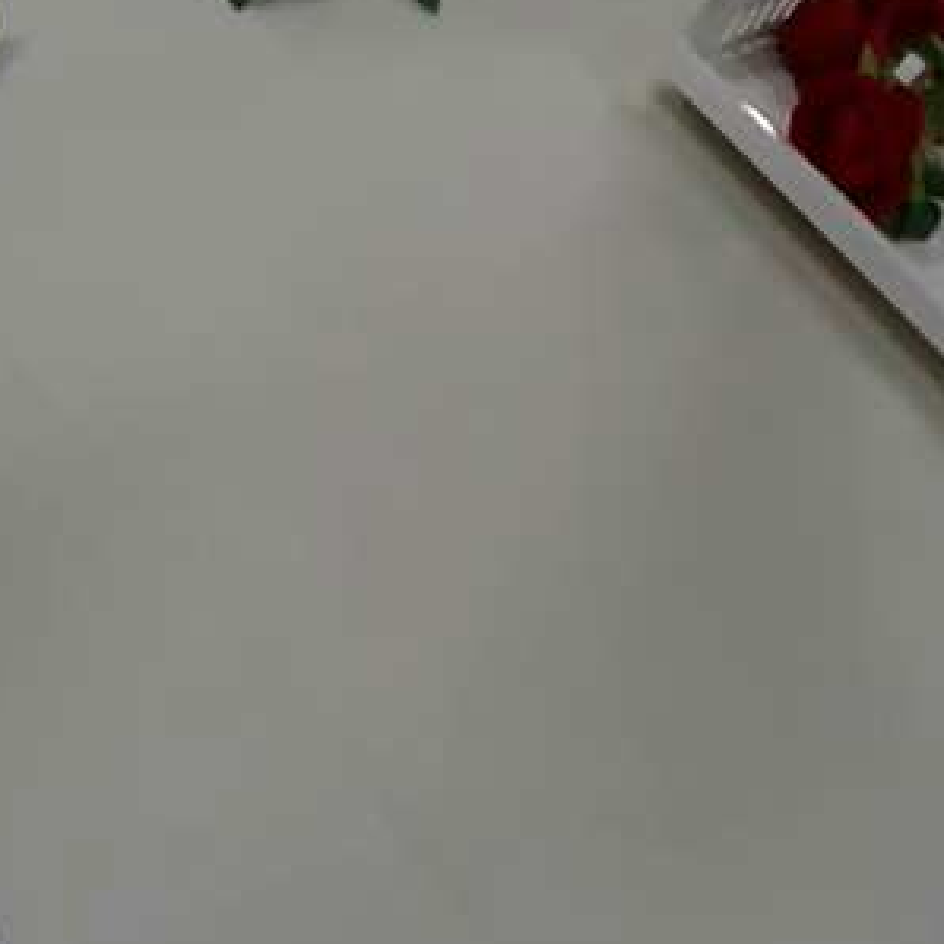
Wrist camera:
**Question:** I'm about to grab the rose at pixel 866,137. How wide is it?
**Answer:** 7.6 centimetres

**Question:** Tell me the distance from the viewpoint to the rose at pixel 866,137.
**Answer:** 73.6 centimetres

